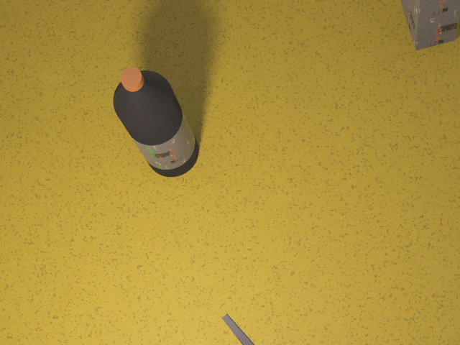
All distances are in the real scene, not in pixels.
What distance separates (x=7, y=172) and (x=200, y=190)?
331mm

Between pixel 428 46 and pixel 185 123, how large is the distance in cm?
43.1

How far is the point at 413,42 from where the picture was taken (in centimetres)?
172.7

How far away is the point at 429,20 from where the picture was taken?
64.22 inches

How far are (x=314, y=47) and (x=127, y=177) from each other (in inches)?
14.87

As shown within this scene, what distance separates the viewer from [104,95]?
5.830 ft

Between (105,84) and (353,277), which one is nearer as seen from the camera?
(353,277)

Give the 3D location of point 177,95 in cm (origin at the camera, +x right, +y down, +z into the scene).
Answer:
(-8.7, -12.9, 175.9)

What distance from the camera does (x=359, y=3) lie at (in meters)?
1.768

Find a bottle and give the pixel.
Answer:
[155, 121]

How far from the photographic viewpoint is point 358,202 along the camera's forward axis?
65.39 inches

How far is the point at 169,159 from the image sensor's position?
1.637 m

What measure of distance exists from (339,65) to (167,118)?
14.49 inches

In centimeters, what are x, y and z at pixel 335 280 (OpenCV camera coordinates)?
(16.3, 16.7, 162.7)

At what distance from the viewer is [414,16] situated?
1.651m

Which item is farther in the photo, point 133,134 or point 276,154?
point 276,154

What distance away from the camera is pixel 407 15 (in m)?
1.725

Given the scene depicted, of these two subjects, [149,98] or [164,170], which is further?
[164,170]
